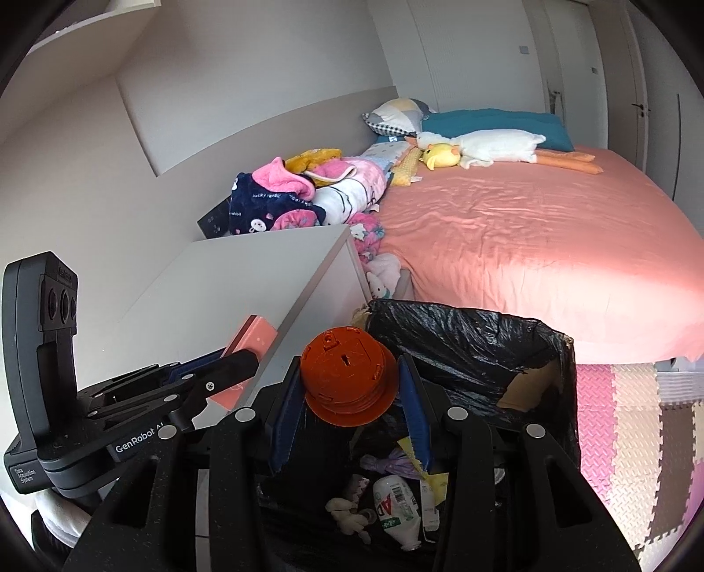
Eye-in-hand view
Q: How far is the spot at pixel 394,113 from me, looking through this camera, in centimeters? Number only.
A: 149.3
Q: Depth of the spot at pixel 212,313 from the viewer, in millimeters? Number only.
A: 362
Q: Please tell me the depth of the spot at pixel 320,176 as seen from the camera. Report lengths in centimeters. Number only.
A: 80.3
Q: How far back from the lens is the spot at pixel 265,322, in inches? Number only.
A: 6.9
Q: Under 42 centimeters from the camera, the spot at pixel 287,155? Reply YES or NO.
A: NO
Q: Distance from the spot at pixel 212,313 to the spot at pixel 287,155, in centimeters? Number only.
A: 83.9
